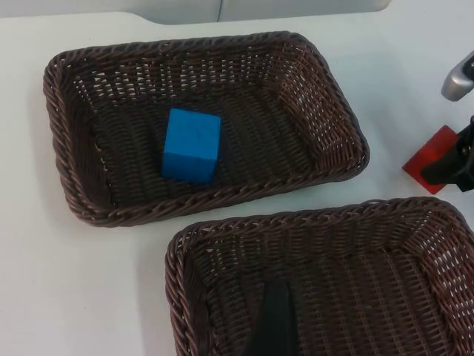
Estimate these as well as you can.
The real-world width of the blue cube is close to 49 millimetres.
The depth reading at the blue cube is 419 millimetres.
